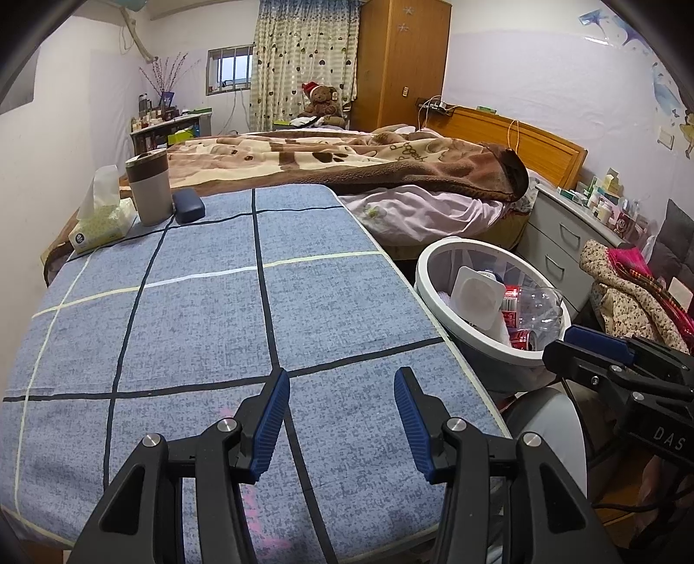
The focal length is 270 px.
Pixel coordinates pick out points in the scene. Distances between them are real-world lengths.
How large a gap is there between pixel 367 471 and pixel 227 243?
12.96 inches

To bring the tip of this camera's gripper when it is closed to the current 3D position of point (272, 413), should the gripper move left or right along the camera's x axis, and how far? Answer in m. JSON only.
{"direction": "left", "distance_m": 0.025}

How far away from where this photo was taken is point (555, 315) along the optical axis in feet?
0.949

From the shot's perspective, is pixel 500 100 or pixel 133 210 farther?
pixel 500 100

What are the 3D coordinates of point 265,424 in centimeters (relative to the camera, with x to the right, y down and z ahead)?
(-2.6, 3.9, 7.9)

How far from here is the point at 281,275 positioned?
300 mm

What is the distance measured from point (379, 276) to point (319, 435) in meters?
0.196

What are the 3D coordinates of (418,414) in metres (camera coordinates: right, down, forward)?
(0.025, 0.037, 0.083)

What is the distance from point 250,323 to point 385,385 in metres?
0.136

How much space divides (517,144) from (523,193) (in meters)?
0.650

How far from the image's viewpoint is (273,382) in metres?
0.103

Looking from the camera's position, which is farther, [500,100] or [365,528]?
[500,100]

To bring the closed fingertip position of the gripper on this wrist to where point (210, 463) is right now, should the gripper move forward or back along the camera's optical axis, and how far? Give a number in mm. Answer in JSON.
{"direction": "back", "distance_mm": 74}

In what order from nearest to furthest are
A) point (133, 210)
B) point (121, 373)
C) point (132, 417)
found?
point (132, 417) → point (121, 373) → point (133, 210)

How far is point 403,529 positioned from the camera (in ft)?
0.404

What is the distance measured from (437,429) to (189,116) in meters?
2.661

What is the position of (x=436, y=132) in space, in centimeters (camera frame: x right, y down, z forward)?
(65.4, -121.2, 152.2)

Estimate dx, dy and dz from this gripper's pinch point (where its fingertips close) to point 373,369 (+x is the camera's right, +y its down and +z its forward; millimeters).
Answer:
(25, 19, 86)

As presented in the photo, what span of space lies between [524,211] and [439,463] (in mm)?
1086

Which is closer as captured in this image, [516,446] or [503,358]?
[516,446]

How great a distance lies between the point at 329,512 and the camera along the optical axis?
131 millimetres

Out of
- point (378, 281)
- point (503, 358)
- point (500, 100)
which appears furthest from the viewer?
point (500, 100)

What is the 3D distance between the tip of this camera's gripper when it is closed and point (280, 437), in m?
0.083

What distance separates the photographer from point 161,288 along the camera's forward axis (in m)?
0.267

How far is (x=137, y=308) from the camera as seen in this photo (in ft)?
0.789

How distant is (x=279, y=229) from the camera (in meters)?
0.377

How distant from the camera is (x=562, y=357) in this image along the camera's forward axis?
0.490 feet
